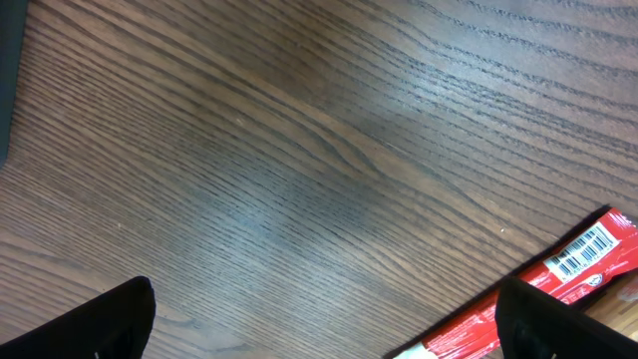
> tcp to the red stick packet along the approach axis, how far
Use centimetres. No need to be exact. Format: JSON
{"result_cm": 6}
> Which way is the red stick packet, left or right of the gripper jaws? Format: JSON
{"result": "right"}
